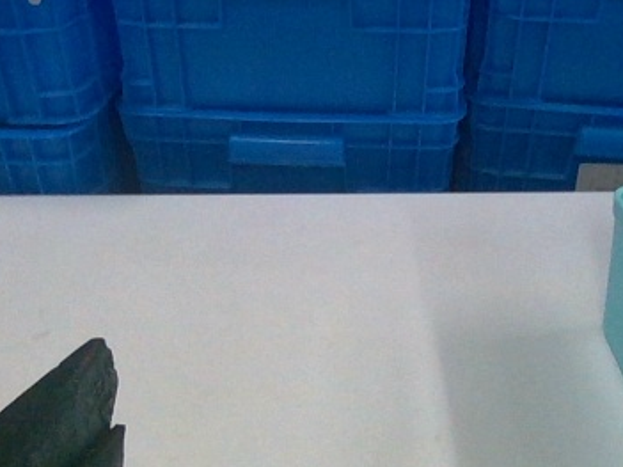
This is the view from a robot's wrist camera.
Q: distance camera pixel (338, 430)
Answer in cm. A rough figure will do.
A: 41 cm.
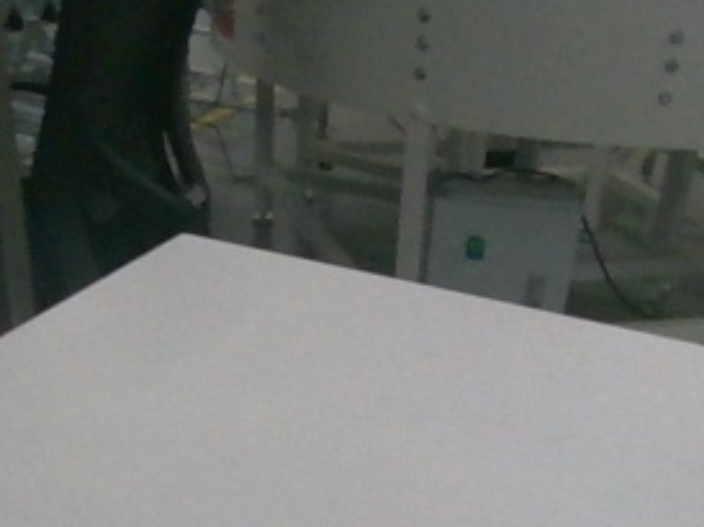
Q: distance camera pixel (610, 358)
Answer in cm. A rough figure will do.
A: 72 cm.
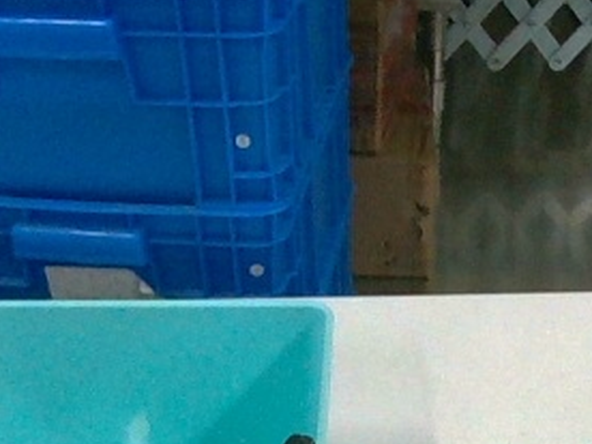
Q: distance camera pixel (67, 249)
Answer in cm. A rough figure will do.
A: 68 cm.
